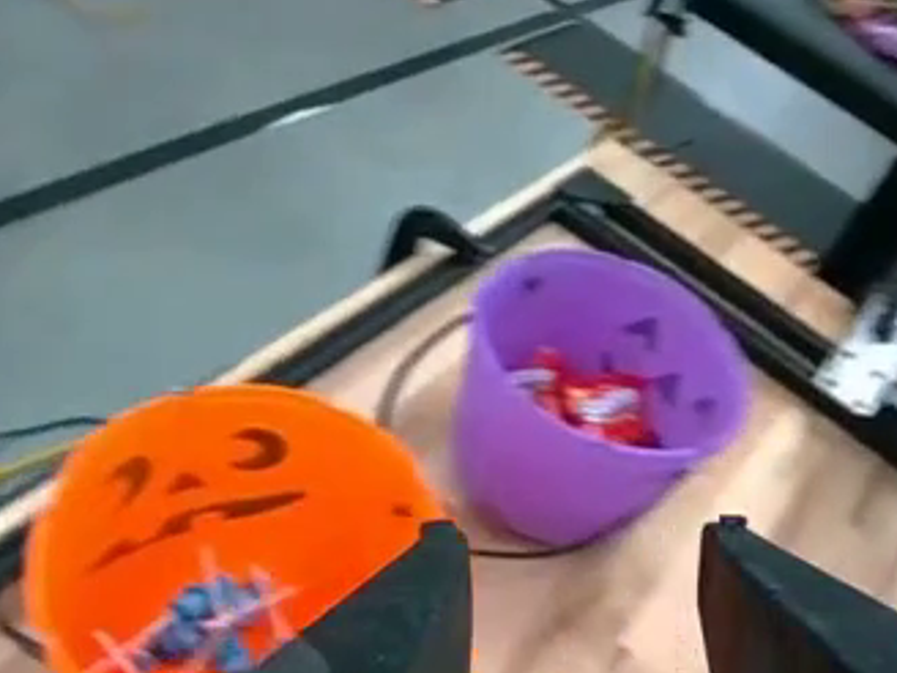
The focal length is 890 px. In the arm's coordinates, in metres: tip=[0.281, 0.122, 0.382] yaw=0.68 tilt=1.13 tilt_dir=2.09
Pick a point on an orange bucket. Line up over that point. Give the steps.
Orange bucket: at (242, 482)
Spot straight below the gripper: below the picture
Gap right in the picture ≈ -0.060 m
Gap up in the picture ≈ 0.238 m
Picture right, in the arm's axes = (cos(yaw), sin(yaw)) = (cos(0.68), sin(0.68)) = (0.778, 0.629)
Picture up, in the arm's axes = (-sin(yaw), cos(yaw)) = (-0.629, 0.778)
Move = gap right × picture right + gap up × picture up = -0.060 × (0.778, 0.629) + 0.238 × (-0.629, 0.778) = (-0.196, 0.147) m
New position = tip + move = (0.281, 0.122) + (-0.196, 0.147) = (0.085, 0.269) m
Length of the move = √((-0.196)² + 0.147²) = 0.245 m
Lined up already (within 0.02 m)? 0.245 ≥ 0.02, so no
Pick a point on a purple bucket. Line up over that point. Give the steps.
Purple bucket: at (564, 482)
Spot straight below the gripper: below the picture
Gap right in the picture ≈ 0.117 m
Gap up in the picture ≈ 0.261 m
Picture right, in the arm's axes = (cos(yaw), sin(yaw)) = (cos(0.68), sin(0.68)) = (0.778, 0.629)
Picture up, in the arm's axes = (-sin(yaw), cos(yaw)) = (-0.629, 0.778)
Move = gap right × picture right + gap up × picture up = 0.117 × (0.778, 0.629) + 0.261 × (-0.629, 0.778) = (-0.073, 0.277) m
New position = tip + move = (0.281, 0.122) + (-0.073, 0.277) = (0.208, 0.399) m
Length of the move = √((-0.073)² + 0.277²) = 0.286 m
Lined up already (within 0.02 m)? 0.286 ≥ 0.02, so no
